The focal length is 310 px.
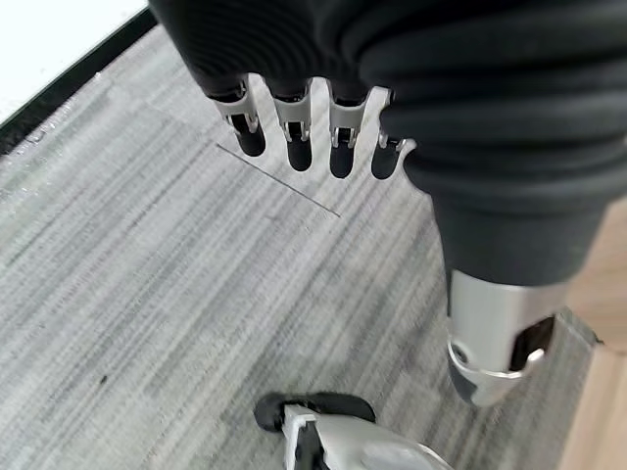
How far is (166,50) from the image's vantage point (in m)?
0.673

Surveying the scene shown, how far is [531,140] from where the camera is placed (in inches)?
1.67

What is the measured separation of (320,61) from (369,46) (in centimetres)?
1.8

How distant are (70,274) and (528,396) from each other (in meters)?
0.783

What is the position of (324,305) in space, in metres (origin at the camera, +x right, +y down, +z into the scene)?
(0.006, 0.093, 0.523)

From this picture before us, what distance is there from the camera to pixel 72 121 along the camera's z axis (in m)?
0.604

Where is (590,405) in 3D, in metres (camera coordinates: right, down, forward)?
(0.428, 0.246, 0.486)

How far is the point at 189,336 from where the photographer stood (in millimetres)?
495

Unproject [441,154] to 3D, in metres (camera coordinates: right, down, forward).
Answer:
(0.020, -0.016, 0.052)

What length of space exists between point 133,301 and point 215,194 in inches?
9.02

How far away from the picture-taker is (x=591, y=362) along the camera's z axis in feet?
1.721

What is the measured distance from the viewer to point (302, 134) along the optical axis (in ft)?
0.546

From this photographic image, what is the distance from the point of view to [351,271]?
0.545 meters

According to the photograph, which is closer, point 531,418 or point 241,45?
point 241,45

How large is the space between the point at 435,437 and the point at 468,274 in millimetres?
517

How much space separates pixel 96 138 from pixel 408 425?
75.9 cm

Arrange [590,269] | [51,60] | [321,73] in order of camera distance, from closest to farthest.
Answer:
1. [321,73]
2. [590,269]
3. [51,60]

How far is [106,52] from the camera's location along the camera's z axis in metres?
0.647

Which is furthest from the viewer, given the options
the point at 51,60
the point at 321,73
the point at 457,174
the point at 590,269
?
the point at 51,60

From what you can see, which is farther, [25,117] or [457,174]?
[25,117]

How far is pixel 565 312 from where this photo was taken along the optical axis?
543 mm

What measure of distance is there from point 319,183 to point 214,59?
53.0 cm
